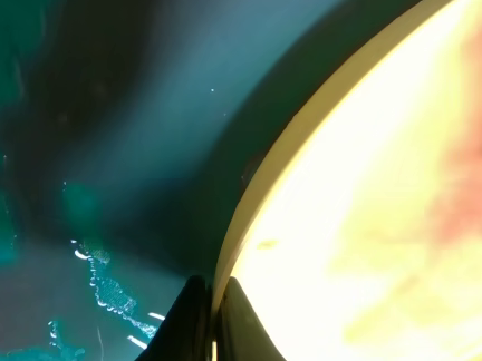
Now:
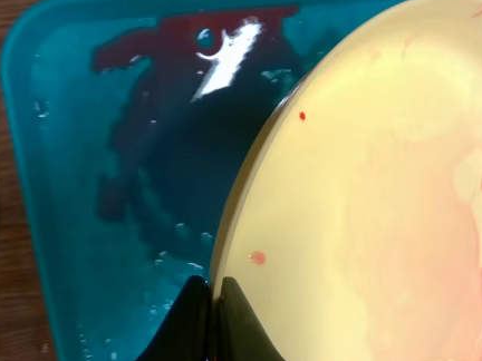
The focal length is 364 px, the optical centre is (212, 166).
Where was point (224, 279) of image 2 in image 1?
on the gripper
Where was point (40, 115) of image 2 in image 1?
out of view
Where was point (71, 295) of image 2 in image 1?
out of view
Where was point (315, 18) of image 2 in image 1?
out of view
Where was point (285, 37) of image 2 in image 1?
out of view
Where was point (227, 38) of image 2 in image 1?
out of view
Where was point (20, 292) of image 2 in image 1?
out of view
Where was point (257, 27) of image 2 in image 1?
out of view
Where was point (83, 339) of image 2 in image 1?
out of view
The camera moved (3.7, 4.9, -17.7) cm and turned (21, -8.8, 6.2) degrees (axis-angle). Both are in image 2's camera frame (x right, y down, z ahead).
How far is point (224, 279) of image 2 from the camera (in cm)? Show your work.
Match in image 1: it moves with the camera, so can't triangulate
Depth: about 8.8 cm
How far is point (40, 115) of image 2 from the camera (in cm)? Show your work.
Match in image 1: out of view, so can't triangulate
Depth: about 23.7 cm
